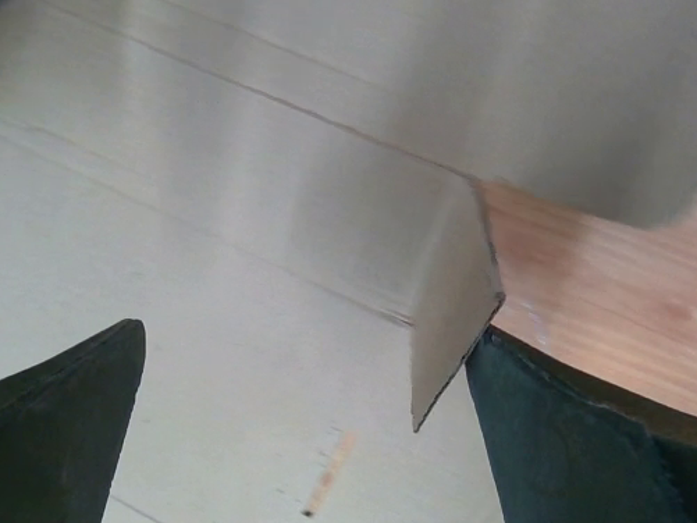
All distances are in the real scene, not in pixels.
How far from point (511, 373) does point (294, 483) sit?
167mm

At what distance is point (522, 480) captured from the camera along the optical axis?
0.375 ft

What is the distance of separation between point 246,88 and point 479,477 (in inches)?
6.99

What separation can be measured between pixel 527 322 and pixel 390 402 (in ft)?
0.212

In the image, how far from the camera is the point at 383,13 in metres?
0.165

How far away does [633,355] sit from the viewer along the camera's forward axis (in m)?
0.190

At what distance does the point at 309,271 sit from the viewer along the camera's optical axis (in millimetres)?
206

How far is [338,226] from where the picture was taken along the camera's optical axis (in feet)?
0.644

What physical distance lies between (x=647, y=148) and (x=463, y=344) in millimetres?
81

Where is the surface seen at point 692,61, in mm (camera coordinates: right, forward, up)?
(93, 153, 54)

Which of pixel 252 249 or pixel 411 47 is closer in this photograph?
pixel 411 47

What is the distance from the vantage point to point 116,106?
19.9cm

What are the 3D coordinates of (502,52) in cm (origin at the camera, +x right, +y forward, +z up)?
(4.5, 16.2, 6.2)

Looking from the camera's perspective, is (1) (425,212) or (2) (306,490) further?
(2) (306,490)

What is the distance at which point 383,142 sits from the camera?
181mm

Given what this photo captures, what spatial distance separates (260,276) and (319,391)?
56mm

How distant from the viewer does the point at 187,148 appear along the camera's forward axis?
199mm

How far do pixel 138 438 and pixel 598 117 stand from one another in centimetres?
24.8

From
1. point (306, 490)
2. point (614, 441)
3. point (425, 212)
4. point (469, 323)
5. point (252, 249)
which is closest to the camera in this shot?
point (614, 441)

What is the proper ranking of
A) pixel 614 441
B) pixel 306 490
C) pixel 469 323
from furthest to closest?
1. pixel 306 490
2. pixel 469 323
3. pixel 614 441

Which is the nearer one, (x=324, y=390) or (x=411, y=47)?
(x=411, y=47)

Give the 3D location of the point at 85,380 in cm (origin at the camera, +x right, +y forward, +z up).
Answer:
(-5.4, 10.8, -2.5)

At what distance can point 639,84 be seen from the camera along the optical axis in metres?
0.158
